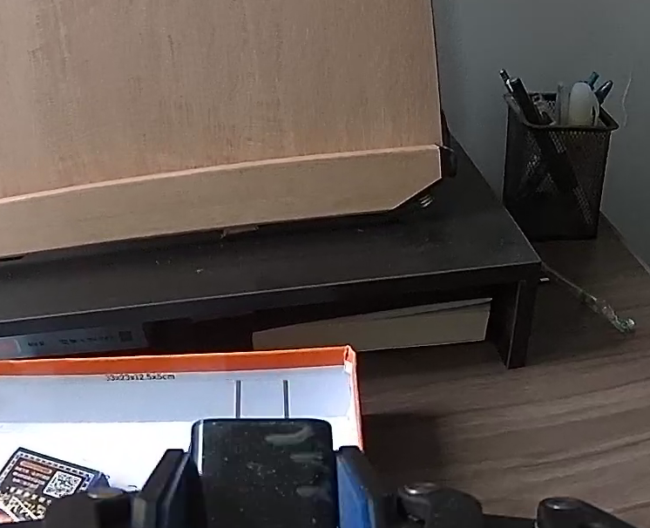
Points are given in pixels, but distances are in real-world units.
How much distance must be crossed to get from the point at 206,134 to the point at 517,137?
0.816ft

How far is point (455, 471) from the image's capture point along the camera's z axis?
318 millimetres

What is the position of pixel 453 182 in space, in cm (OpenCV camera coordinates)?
(8.4, -5.3, 41.6)

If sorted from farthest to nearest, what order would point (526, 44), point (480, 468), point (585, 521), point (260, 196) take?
point (526, 44) > point (260, 196) > point (480, 468) > point (585, 521)

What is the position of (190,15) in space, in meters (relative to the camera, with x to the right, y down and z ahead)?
(-0.073, -0.142, 0.344)

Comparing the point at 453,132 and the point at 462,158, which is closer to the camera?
the point at 462,158

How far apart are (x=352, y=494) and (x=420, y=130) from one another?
295mm

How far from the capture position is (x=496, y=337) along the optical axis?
1.275 ft

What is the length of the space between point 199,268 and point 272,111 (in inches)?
3.92

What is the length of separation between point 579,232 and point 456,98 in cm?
14.7

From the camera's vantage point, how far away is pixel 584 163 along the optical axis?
462 millimetres

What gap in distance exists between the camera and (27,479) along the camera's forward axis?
29.3cm

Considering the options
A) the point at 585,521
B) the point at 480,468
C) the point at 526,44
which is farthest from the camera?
the point at 526,44

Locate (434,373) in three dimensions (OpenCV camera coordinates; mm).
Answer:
(66, 65, 382)

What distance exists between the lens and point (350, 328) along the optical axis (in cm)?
38.0

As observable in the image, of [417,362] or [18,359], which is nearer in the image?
[18,359]

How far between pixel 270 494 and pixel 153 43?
11.59 inches

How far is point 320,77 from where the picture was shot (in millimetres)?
362

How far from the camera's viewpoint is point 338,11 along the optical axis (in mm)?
351

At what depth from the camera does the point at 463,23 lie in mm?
484

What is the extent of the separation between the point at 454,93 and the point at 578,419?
287 mm

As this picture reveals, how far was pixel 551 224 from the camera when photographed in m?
0.495
